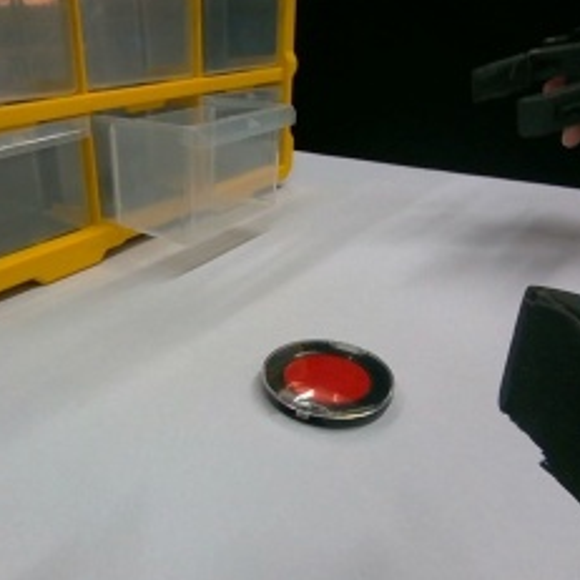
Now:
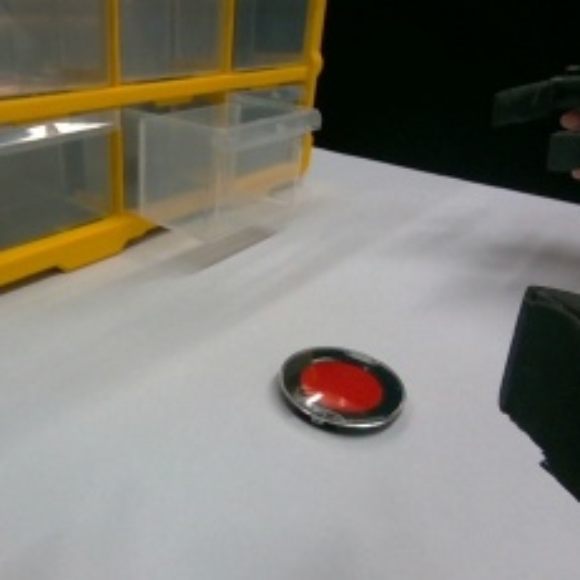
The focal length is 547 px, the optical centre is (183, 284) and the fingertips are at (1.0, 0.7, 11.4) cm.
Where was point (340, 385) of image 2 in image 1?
[326, 377]
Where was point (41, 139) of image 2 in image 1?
[8, 149]
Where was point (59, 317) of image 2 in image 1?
[36, 329]
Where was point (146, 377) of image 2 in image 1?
[126, 382]
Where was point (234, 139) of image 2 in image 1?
[205, 136]
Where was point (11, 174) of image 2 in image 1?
out of view
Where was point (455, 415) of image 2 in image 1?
[448, 400]
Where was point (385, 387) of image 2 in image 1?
[373, 377]
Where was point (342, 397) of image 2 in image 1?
[328, 390]
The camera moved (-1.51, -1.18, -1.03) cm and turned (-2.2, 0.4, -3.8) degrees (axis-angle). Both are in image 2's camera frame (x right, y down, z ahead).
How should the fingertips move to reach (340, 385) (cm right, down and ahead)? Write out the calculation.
Same point in image 1: (326, 377)
Lens distortion: small
With the camera's turn undone = (326, 377) rotated by (2.2, -0.4, 3.8) degrees = (315, 364)
Shift in x = 315 - 340 = -25 px
Pixels from centre = 315 - 183 = 132 px
Depth = (focal length * move right - pixels from centre * move ahead) / shift = (547 * (-1.51) - 132 * (-1.03)) / (-25) = (-825.97 - (-135.96)) / (-25) = -690.01 / (-25) = 27.6 cm
Right of the camera = (x - centre x) * depth / focal length = (340 - 183) * 27.6 / 547 = 7.9 cm
Down from the camera = (y - centre y) * depth / focal length = (385 - 284) * 27.6 / 547 = 5.1 cm
From the fingertips = (right, down, depth) - fingertips = (7.9, 5.1, 27.6) - (1.0, 0.7, 11.4) = (6.9, 4.4, 16.2) cm
Would closing now pinch that exact spot? no
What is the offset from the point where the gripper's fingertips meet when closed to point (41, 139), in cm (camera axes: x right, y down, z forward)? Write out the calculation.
Same point in image 1: (8, 149)
Lens distortion: small
With the camera's turn undone = (8, 149) rotated by (2.2, -0.4, 3.8) degrees = (12, 115)
Shift in x = 12 - 41 = -29 px
Pixels from centre = 12 - 183 = -171 px
Depth = (focal length * move right - pixels from centre * move ahead) / shift = (547 * (-1.51) - (-171) * (-1.03)) / (-29) = (-825.97 - 176.13) / (-29) = -1002.1 / (-29) = 34.6 cm
Right of the camera = (x - centre x) * depth / focal length = (41 - 183) * 34.6 / 547 = -9.0 cm
Down from the camera = (y - centre y) * depth / focal length = (139 - 284) * 34.6 / 547 = -9.2 cm
From the fingertips = (right, down, depth) - fingertips = (-9.0, -9.2, 34.6) - (1.0, 0.7, 11.4) = (-10.0, -9.9, 23.2) cm
Would closing now pinch that exact spot? no
